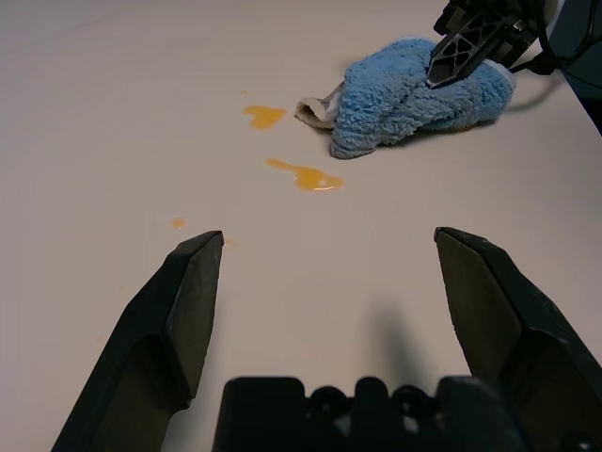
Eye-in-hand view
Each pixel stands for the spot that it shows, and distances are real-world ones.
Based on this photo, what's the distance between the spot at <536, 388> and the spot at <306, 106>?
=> 0.260 m.
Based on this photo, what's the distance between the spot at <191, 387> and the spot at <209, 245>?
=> 0.039 m.
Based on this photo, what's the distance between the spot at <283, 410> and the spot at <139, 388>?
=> 0.033 m.
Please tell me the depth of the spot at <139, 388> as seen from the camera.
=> 0.074 m.
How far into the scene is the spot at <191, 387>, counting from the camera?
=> 0.087 m.
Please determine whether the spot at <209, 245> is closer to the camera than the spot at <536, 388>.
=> No.
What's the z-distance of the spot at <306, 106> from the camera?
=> 0.298 m.
